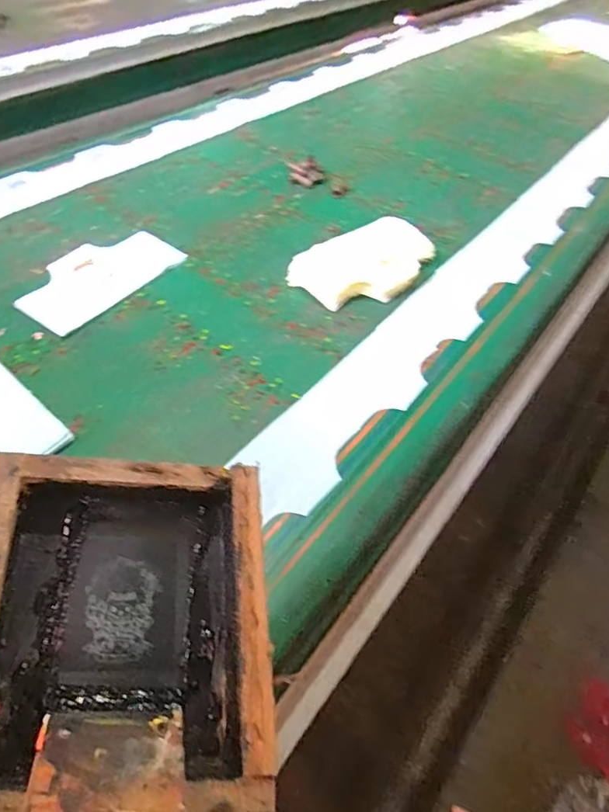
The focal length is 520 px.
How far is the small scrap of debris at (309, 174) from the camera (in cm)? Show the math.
Endpoints: (288, 175), (326, 175)
Actual span ~ 10.0 cm
Apparent span = 326 - 288 = 38 px
Depth = focal length * actual span / apparent span = 520 * 10.0 / 38 = 136.8 cm
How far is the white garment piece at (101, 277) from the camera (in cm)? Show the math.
Endpoints: (31, 318), (156, 237)
Actual span ~ 29.2 cm
Apparent span = sqrt((156 - 31)**2 + (318 - 237)**2) = 149 px
Depth = focal length * actual span / apparent span = 520 * 29.2 / 149 = 101.9 cm
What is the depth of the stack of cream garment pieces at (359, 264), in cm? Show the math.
Endpoints: (292, 287), (424, 234)
Actual span ~ 29.6 cm
Apparent span = sqrt((424 - 292)**2 + (287 - 234)**2) = 142 px
Depth = focal length * actual span / apparent span = 520 * 29.6 / 142 = 108.4 cm
